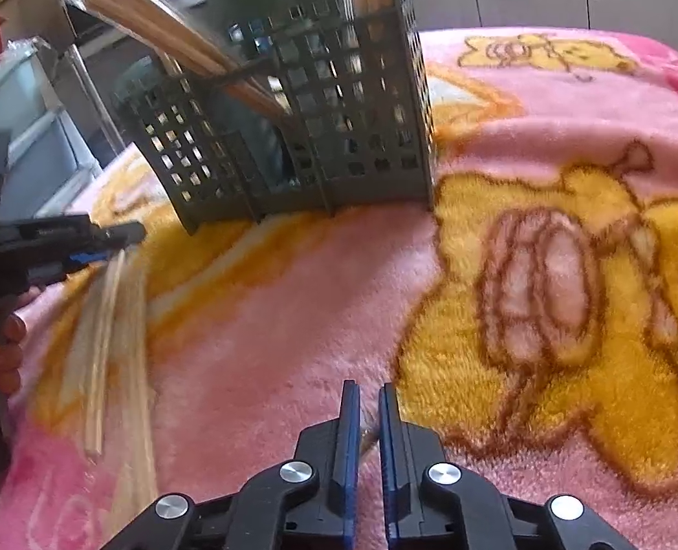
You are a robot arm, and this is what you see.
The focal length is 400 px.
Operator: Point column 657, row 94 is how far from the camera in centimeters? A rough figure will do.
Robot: 25 centimetres.
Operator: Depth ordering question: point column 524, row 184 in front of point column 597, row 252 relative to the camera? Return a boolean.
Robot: False
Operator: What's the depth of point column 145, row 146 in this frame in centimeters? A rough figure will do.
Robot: 22 centimetres.
